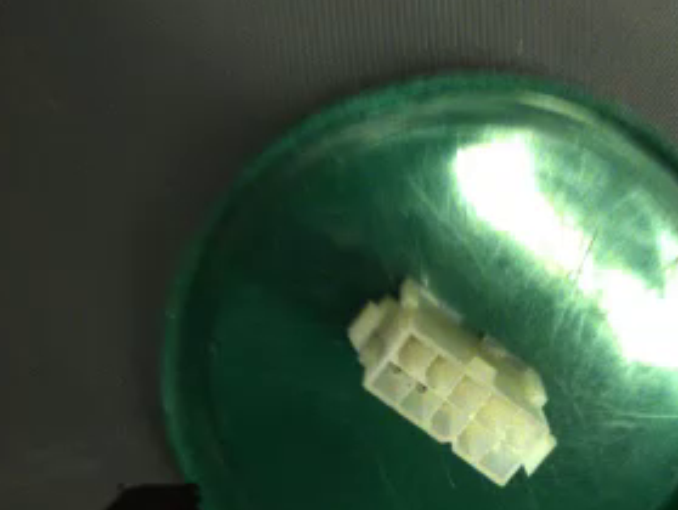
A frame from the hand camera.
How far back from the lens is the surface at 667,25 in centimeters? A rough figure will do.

17 centimetres

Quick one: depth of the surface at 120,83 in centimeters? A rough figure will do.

18 centimetres

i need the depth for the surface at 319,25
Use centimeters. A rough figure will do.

17 centimetres

